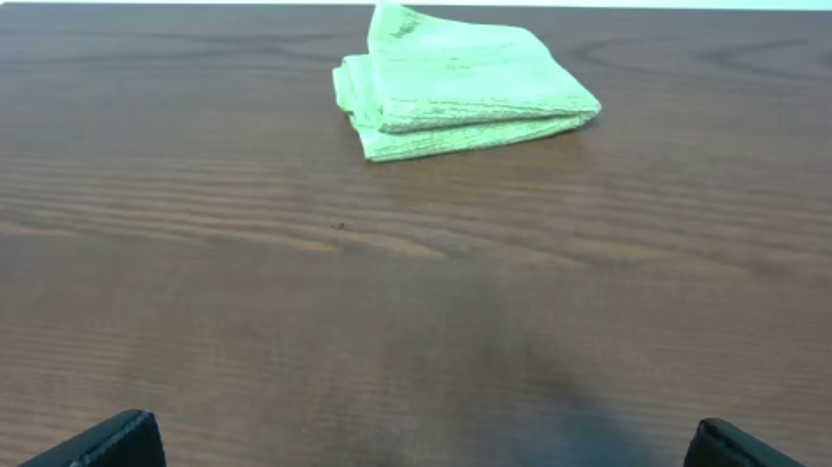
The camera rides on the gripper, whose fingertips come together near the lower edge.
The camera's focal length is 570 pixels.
How far to the left or right of where the gripper is pointing is the cloth at (455, 85)?
2.4 centimetres right

How much does the wrist need to advance for the fingertips to be even with the cloth at (455, 85)?
roughly 31.4 centimetres

